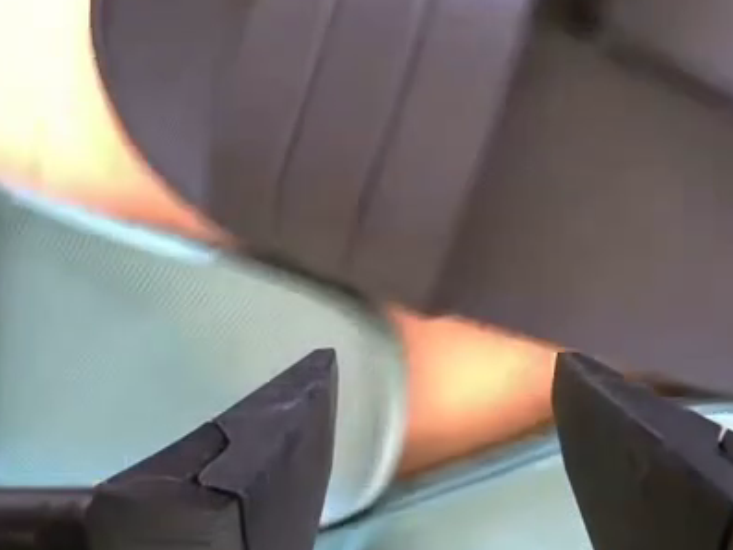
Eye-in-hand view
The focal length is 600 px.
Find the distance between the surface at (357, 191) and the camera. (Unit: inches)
about 5.6 in

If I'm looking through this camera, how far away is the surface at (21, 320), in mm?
about 189 mm

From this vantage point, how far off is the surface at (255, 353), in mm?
about 183 mm

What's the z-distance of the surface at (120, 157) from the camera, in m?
about 0.207 m

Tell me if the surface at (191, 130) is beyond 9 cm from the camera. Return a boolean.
true

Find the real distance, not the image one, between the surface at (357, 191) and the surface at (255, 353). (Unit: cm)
about 6.7 cm

